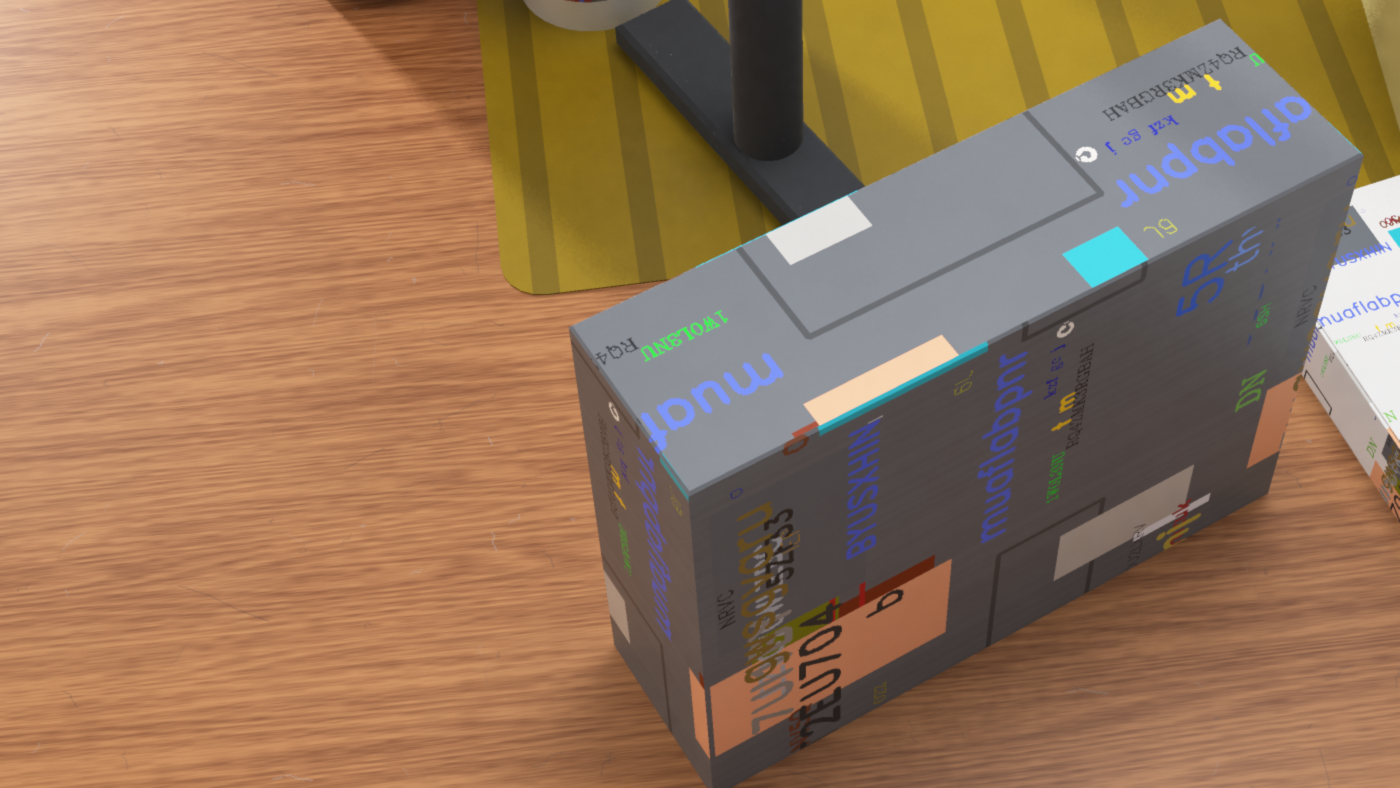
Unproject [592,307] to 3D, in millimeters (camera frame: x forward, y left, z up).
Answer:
(778, 37, 30)

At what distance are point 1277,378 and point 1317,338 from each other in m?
0.073

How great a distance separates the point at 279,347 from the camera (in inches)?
30.44

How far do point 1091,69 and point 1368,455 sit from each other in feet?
0.634

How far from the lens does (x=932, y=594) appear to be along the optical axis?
64.5cm

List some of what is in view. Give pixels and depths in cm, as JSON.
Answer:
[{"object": "box", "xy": [956, 396], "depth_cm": 57.1}]

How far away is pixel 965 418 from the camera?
1.908ft

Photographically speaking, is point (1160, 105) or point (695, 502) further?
point (1160, 105)

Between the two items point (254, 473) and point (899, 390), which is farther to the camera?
point (254, 473)

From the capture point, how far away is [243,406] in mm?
759

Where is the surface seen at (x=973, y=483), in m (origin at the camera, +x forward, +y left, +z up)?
(0.610, -0.074, -0.024)

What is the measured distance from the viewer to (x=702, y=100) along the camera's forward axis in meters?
0.817

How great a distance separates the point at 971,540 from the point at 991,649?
0.230ft

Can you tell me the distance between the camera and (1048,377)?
58.9 cm

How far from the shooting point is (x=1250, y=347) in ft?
2.096

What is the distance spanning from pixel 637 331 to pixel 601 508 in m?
0.078

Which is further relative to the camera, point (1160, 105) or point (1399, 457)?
point (1399, 457)

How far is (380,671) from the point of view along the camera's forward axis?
0.696 m
